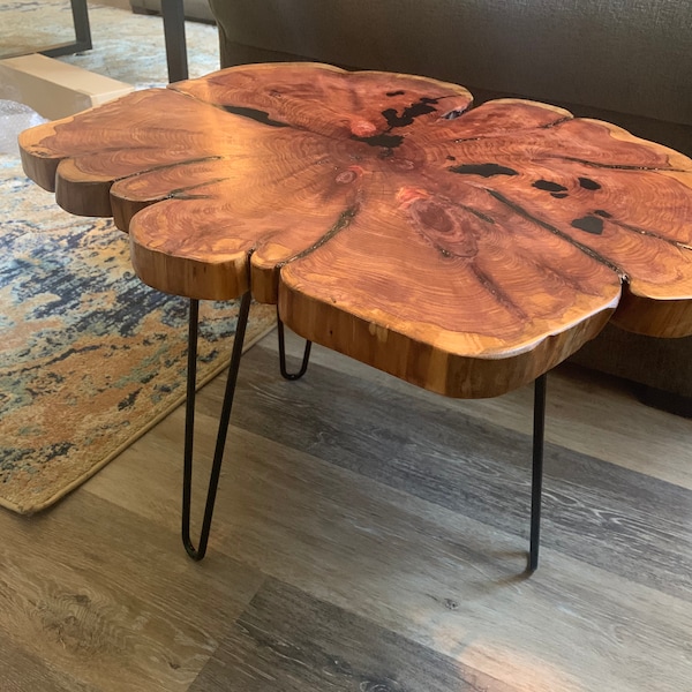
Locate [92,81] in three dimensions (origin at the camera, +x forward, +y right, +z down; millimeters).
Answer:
(2238, -818, -855)

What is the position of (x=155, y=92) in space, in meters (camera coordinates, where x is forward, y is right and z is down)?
(1.03, -0.28, -0.37)

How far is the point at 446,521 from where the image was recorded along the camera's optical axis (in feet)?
3.55

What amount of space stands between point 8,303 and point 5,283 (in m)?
0.09

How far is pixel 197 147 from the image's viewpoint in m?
0.87

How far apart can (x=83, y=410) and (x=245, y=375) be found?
298 mm

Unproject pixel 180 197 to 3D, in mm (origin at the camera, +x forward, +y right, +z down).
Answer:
(755, -181, -162)

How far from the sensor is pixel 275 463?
1161mm

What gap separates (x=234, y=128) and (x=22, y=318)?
0.77 m

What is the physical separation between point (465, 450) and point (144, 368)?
621 mm

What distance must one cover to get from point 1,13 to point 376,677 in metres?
3.63

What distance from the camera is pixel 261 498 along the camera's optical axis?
1.10 meters

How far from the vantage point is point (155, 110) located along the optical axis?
969mm

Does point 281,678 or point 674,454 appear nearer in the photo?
point 281,678

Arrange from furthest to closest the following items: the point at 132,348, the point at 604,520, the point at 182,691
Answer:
the point at 132,348
the point at 604,520
the point at 182,691

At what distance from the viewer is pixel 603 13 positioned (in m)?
1.09

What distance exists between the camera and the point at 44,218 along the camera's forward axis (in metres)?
1.83

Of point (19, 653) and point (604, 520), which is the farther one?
point (604, 520)

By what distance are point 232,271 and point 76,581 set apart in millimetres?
554

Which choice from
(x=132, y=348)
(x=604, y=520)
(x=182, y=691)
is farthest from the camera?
(x=132, y=348)

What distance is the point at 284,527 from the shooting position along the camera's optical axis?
1.05 metres

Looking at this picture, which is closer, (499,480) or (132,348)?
(499,480)

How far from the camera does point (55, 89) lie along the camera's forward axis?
87.5 inches
